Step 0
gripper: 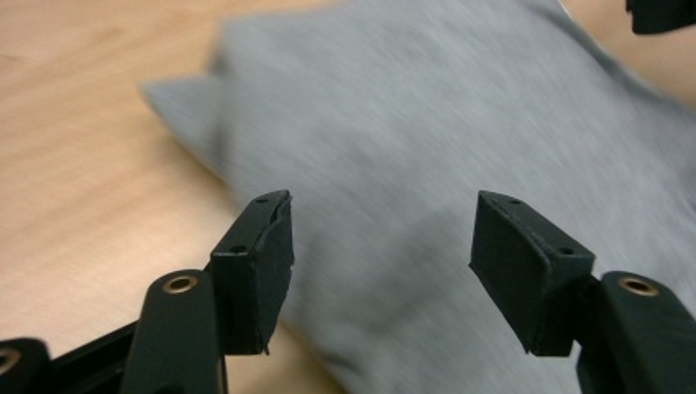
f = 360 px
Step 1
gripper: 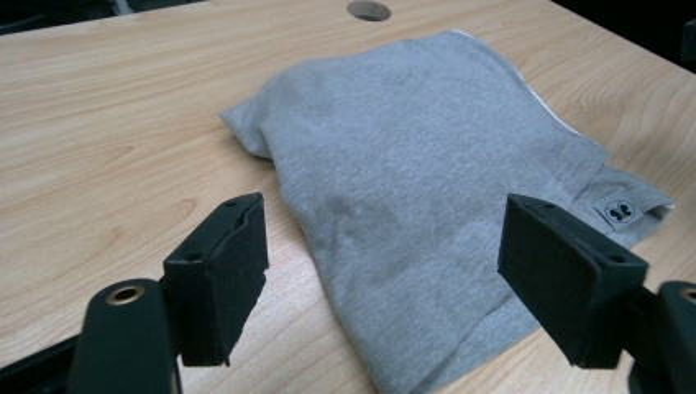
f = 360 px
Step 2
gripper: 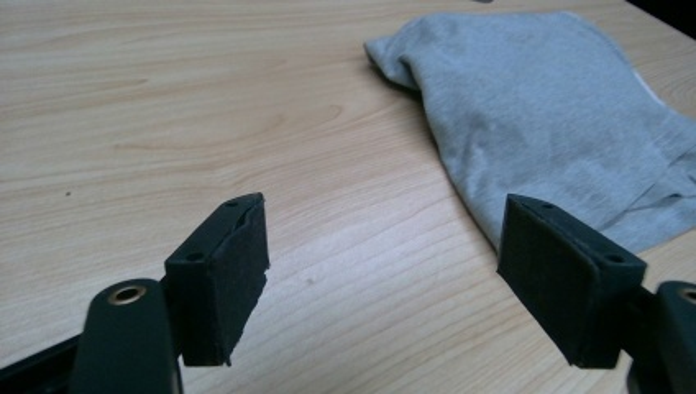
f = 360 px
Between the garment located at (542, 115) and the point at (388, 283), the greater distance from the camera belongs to the garment located at (542, 115).
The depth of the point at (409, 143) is 24 centimeters.
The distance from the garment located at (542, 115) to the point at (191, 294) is 23 centimeters.
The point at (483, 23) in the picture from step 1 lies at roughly 40 centimeters from the camera.
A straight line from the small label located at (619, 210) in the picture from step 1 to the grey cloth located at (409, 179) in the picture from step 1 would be 15 centimeters long.
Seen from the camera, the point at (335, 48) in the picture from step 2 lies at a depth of 30 centimeters.
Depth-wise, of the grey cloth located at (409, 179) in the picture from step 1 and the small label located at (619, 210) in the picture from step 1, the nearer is the grey cloth.
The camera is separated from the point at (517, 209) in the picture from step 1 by 9 centimeters.
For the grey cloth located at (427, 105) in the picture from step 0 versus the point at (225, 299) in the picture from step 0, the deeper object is the grey cloth located at (427, 105) in the picture from step 0.
